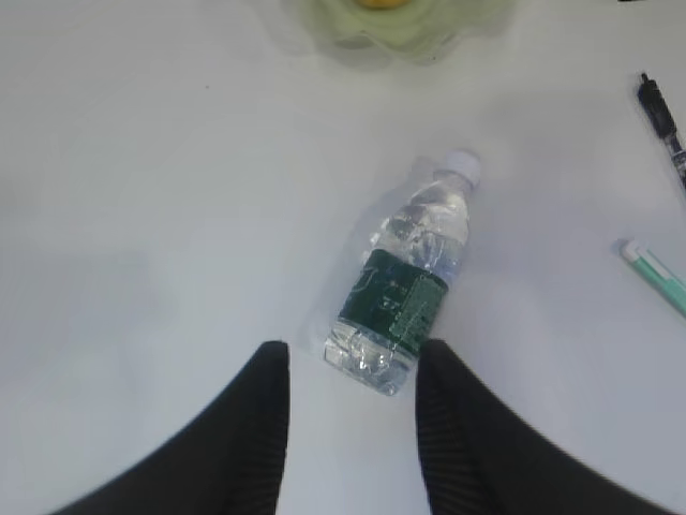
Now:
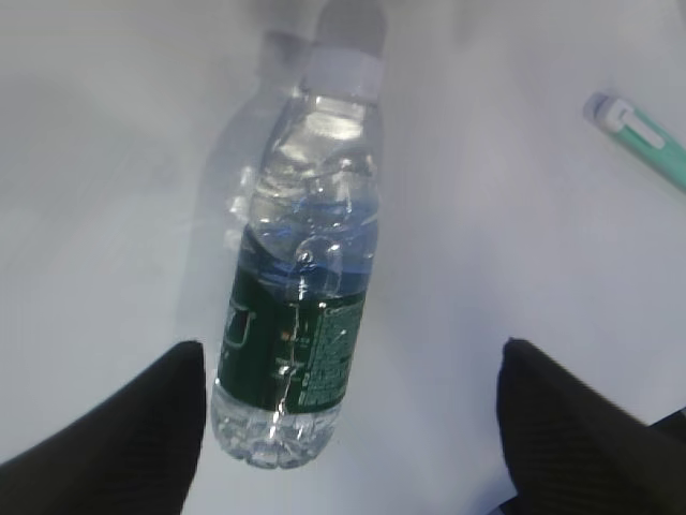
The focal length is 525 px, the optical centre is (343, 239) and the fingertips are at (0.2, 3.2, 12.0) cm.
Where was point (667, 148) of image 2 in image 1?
[671, 281]
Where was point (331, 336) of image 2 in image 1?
[420, 296]
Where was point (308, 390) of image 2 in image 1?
[397, 324]
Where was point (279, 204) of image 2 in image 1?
[405, 222]
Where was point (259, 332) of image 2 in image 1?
[377, 280]
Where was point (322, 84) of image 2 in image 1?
[447, 167]
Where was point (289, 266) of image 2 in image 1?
[405, 248]
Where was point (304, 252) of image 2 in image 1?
[417, 243]
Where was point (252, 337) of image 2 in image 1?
[371, 283]
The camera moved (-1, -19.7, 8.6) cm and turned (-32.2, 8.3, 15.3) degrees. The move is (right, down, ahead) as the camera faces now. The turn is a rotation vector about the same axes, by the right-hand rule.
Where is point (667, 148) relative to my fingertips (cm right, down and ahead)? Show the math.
Match in image 1: (671, 281)
Lens distortion: small
With the camera's turn undone = (671, 281) rotated by (32.2, -8.3, -15.3) degrees = (575, -115)
Parallax in y = -115 − 148 = -263 px
Pixels from centre = -115 − 239 = -354 px
Depth = (focal length × move down − pixels from centre × move ahead) / parallax = (525 × (-19.7) − (-354) × 8.6) / (-263) = (-10342.5 − (-3044.4)) / (-263) = -7298.1 / (-263) = 27.7 cm
Right of the camera ≈ 16.9 cm
Down from the camera ≈ -4.7 cm
From the fingertips = (right, down, depth) − fingertips = (16.9, -4.7, 27.7) − (0.2, 3.2, 12.0) = (16.7, -7.9, 15.7) cm
Between the fingers? no
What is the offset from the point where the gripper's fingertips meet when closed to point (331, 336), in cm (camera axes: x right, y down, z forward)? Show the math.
Match in image 1: (420, 296)
Lens distortion: small
With the camera's turn undone = (420, 296) rotated by (32.2, -8.3, -15.3) degrees = (317, -28)
Parallax in y = -28 − 336 = -364 px
Pixels from centre = -28 − 239 = -267 px
Depth = (focal length × move down − pixels from centre × move ahead) / parallax = (525 × (-19.7) − (-267) × 8.6) / (-364) = (-10342.5 − (-2296.2)) / (-364) = -8046.3 / (-364) = 22.1 cm
Right of the camera = (x − centre x) × depth / focal length = (331 − 343) × 22.1 / 525 = -0.5 cm
Down from the camera = (y − centre y) × depth / focal length = (336 − 239) × 22.1 / 525 = 4.1 cm
From the fingertips = (right, down, depth) − fingertips = (-0.5, 4.1, 22.1) − (0.2, 3.2, 12.0) = (-0.7, 0.9, 10.1) cm
Between the fingers? no
